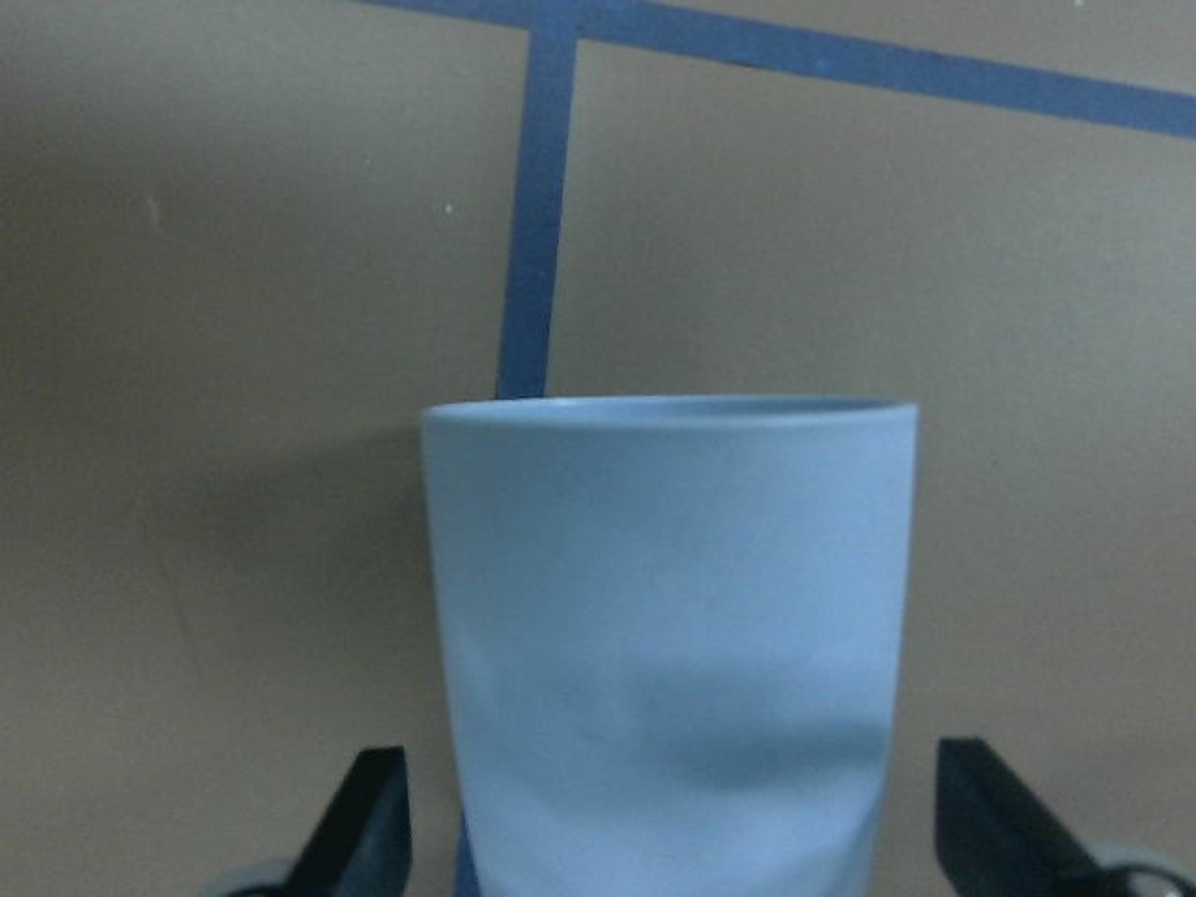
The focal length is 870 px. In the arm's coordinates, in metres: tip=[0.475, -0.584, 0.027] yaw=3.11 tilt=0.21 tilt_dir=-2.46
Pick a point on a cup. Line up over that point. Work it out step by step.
Cup: pixel (669, 570)
Where the gripper would land: (664, 759)
Error right in the picture ~ 0.002 m
Error up in the picture ~ 0.035 m
Picture right, in the arm's axes = (cos(yaw), sin(yaw)) = (cos(3.11), sin(3.11)) = (-1.000, 0.032)
Picture up, in the arm's axes = (-sin(yaw), cos(yaw)) = (-0.032, -1.000)
Move = error right * picture right + error up * picture up = 0.002 * (-1.000, 0.032) + 0.035 * (-0.032, -1.000) = (-0.003, -0.035) m
New position = tip + move = (0.475, -0.584) + (-0.003, -0.035) = (0.472, -0.619) m
Distance to move = sqrt((-0.003)**2 + (-0.035)**2) = 0.035 m
Lined up before moving (within 0.02 m)? 0.035 >= 0.02, so no
